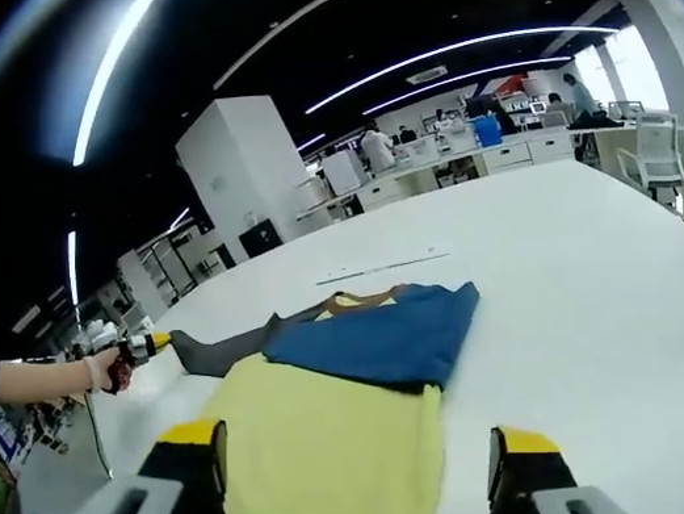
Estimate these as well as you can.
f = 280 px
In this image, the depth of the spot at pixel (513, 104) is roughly 4169 millimeters.
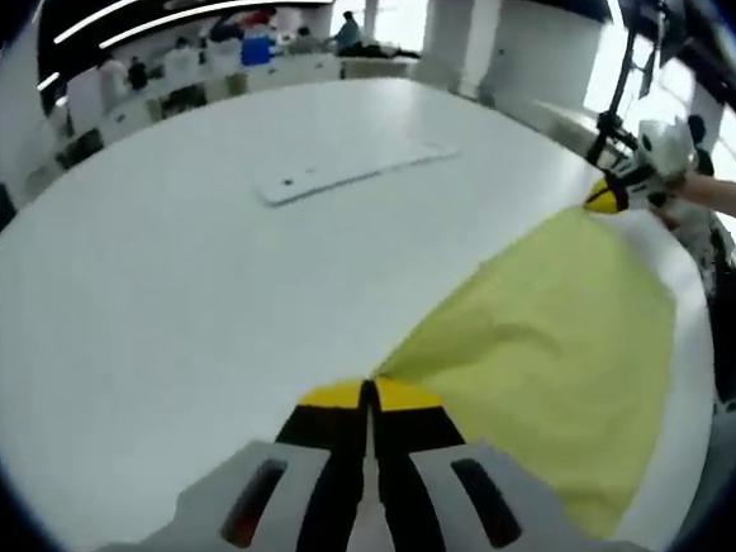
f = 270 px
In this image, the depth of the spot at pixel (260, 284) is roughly 173 millimeters.
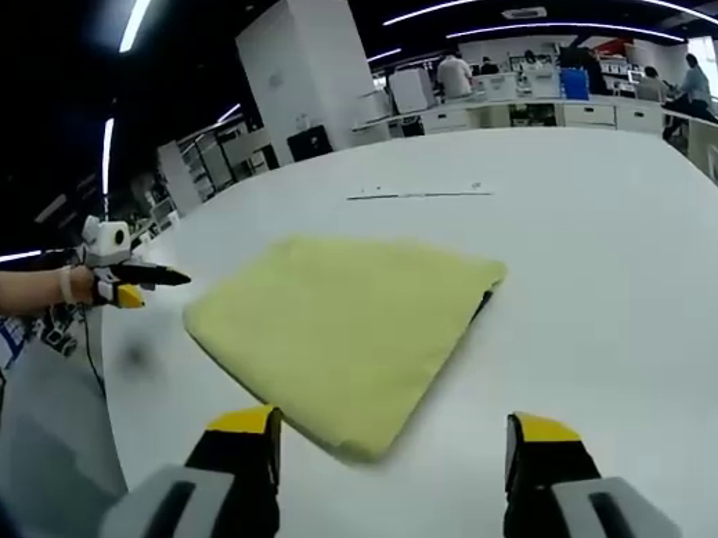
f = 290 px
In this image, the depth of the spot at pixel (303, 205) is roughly 648 millimeters.
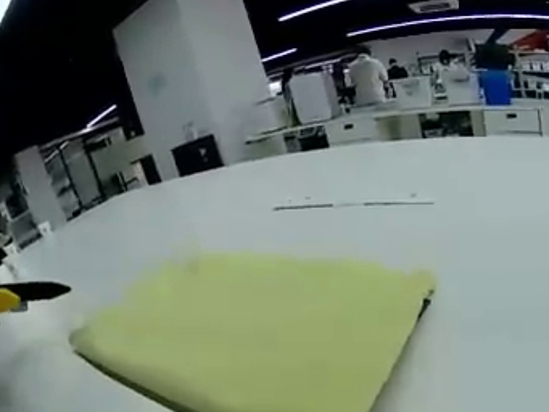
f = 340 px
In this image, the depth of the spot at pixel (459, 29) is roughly 5228 millimeters.
